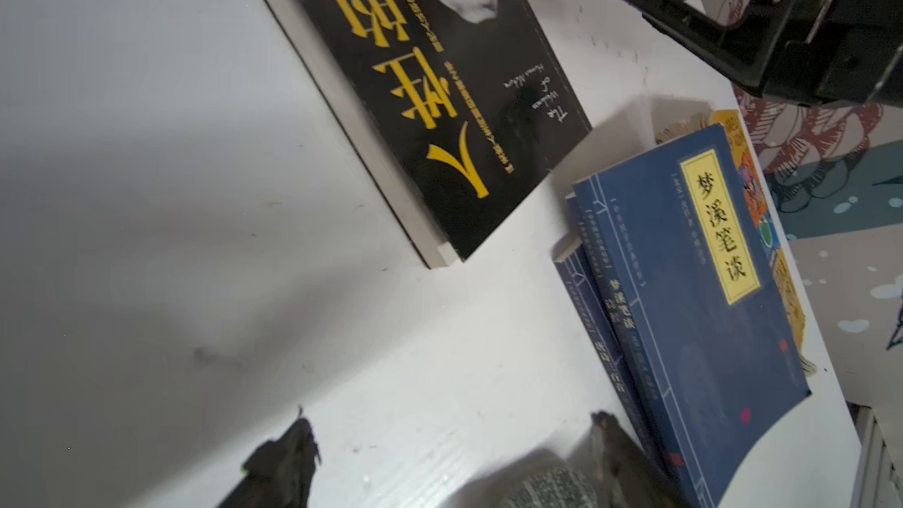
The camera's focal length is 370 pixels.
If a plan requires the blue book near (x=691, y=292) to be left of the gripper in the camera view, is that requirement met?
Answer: no
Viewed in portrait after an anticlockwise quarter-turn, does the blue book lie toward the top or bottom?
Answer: top
